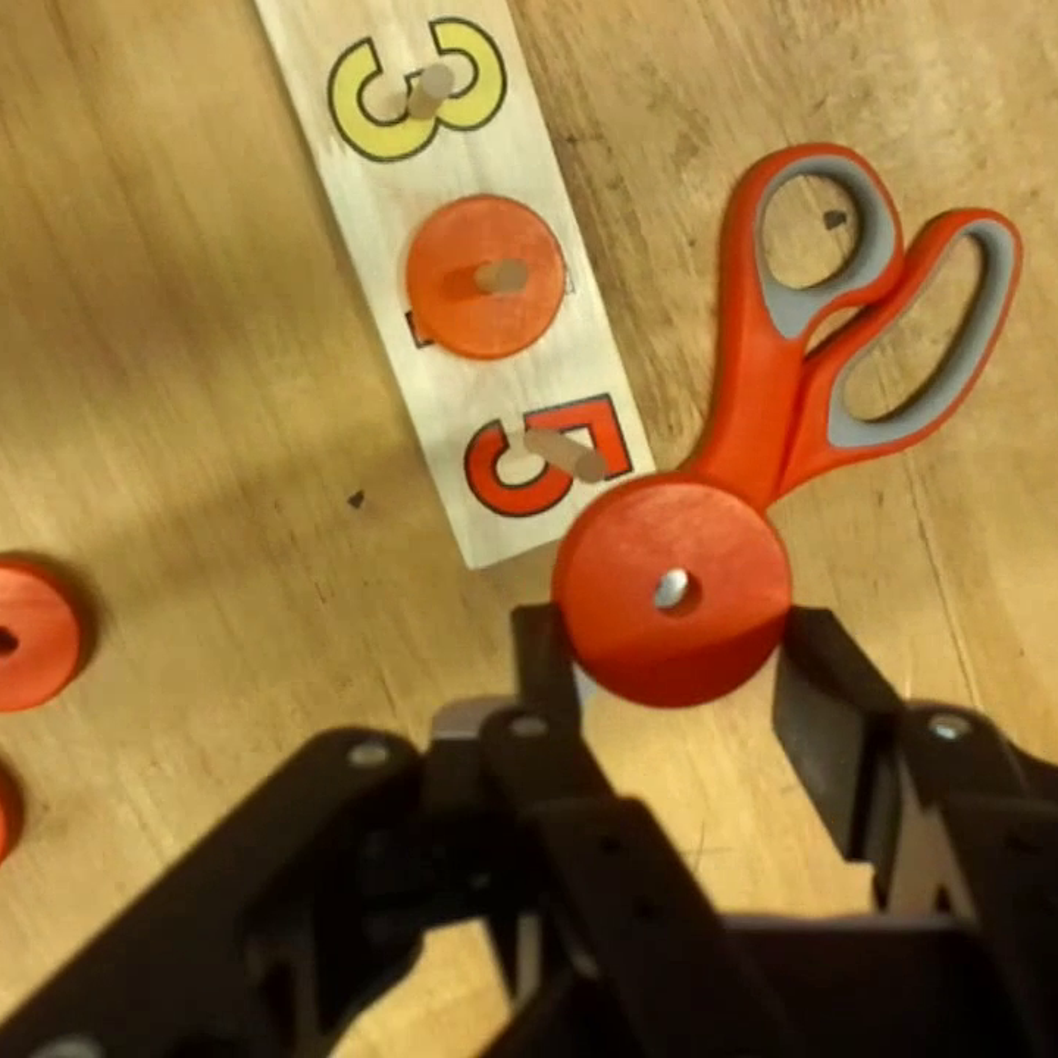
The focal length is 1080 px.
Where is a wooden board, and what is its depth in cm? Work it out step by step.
Pixel: (403, 163)
Opposite edges: (362, 286), (573, 210)
Size in pixels = √((573 − 362)² + (286 − 210)²) = 224 px
Real size ≈ 5.4 cm
Distance from the camera = focal length × real size / size in pixels = 1080 × 5.4 / 224 = 26.0 cm
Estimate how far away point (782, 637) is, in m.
0.168
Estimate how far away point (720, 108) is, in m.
0.265
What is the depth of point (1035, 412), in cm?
29.8
